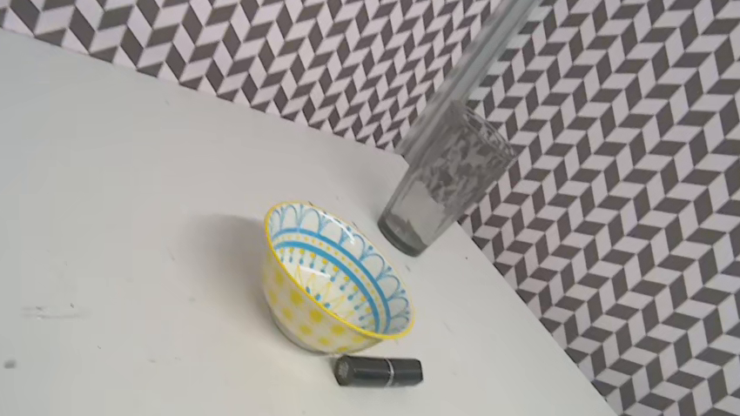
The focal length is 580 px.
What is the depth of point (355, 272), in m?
0.447
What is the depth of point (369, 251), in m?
0.448
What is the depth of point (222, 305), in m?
0.389
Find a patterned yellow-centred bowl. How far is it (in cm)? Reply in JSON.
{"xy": [340, 281], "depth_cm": 44.8}
